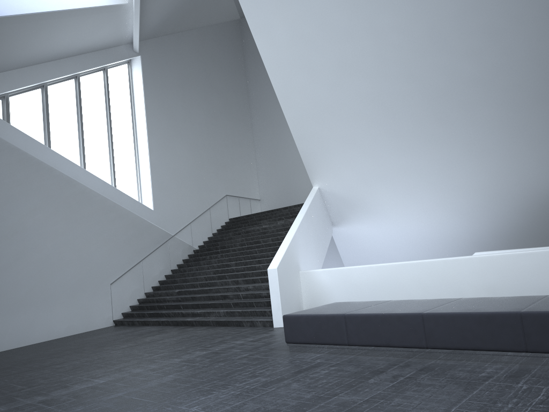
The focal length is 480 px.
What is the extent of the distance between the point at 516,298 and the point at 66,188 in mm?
12027

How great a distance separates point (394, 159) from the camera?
12.9 meters

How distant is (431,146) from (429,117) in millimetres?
978

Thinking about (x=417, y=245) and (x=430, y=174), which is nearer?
(x=430, y=174)

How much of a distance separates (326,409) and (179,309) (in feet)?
32.5

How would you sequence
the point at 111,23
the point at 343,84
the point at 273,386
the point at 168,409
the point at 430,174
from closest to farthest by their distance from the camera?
the point at 168,409, the point at 273,386, the point at 343,84, the point at 430,174, the point at 111,23

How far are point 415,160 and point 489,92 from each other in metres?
3.09

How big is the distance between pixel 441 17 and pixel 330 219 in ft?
30.4

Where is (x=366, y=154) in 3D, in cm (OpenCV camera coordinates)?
(260, -144, 1335)

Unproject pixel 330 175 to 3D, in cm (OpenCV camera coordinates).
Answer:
(178, -98, 1507)

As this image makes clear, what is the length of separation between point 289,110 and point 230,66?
11861 millimetres

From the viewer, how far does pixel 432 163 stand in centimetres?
1233

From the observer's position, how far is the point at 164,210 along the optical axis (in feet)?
58.2

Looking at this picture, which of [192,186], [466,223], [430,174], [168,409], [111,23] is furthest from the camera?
[192,186]

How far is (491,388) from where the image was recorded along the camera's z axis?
14.8 feet

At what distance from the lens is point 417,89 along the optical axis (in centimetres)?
1064

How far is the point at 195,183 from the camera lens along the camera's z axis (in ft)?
65.1

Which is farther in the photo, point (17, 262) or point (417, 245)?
point (417, 245)

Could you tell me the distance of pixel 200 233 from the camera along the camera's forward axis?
19.6 meters

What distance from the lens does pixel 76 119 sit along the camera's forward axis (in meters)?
15.3

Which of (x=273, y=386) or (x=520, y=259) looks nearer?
(x=273, y=386)

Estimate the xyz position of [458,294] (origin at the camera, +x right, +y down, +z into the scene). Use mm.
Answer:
(3640, 1743, 9397)

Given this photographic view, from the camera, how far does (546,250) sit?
330 inches
